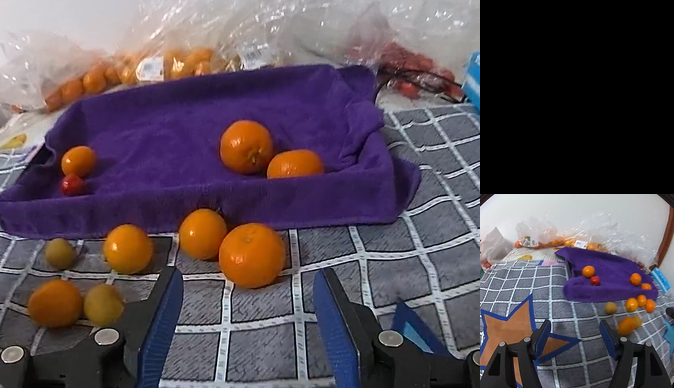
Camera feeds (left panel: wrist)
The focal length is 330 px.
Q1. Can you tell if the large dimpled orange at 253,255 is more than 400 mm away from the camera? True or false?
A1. False

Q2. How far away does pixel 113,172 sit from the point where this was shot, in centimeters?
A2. Somewhere near 30.1 cm.

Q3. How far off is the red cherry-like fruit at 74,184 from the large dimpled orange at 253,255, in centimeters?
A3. That's roughly 18.4 cm.

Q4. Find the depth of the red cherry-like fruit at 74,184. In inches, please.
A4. 10.6 in, roughly.

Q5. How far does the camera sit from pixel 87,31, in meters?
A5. It's 0.515 m away.

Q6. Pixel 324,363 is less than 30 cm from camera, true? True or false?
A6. True

